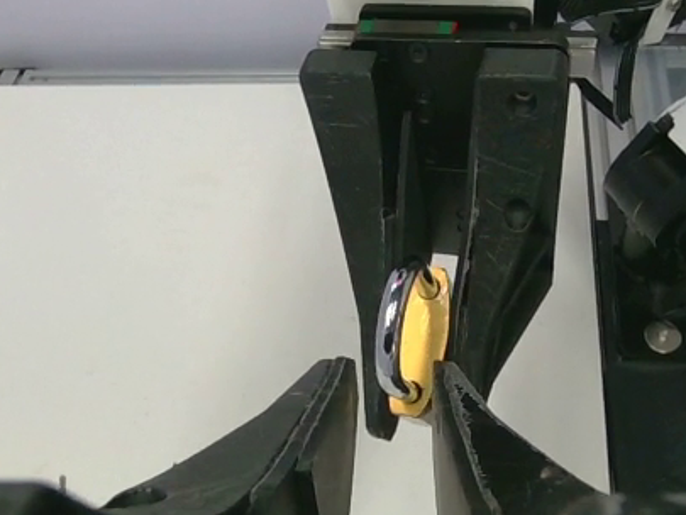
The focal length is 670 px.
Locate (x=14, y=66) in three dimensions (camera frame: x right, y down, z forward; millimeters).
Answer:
(-408, -237, 886)

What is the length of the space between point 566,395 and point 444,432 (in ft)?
1.517

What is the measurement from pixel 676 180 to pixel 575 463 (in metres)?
0.225

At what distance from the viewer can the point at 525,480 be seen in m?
0.079

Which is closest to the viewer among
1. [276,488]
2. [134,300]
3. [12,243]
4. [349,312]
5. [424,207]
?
[276,488]

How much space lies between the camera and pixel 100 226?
69.7 centimetres

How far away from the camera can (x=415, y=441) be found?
52.0 centimetres

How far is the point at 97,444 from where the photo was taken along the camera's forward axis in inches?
22.17

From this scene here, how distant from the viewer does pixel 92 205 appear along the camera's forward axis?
713 millimetres

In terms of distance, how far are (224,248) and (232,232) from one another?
1.8 centimetres

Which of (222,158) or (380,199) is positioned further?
(222,158)

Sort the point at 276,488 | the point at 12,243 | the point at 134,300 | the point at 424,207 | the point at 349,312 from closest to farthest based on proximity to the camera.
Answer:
the point at 276,488 < the point at 424,207 < the point at 349,312 < the point at 134,300 < the point at 12,243

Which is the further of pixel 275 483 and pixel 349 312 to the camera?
pixel 349 312

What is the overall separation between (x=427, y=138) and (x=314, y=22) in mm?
610

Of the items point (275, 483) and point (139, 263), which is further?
point (139, 263)

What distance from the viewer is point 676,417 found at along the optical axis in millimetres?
492

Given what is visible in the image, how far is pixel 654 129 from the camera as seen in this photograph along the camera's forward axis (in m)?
0.461

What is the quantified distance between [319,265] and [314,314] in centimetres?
5.3

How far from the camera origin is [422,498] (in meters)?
0.494

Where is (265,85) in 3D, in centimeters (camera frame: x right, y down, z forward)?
(-8.7, -19.5, 78.0)

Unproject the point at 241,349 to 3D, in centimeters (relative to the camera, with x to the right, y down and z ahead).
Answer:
(-8.8, 8.2, 59.1)

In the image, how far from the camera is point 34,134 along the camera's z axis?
788 millimetres

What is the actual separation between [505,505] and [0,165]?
80.8 centimetres
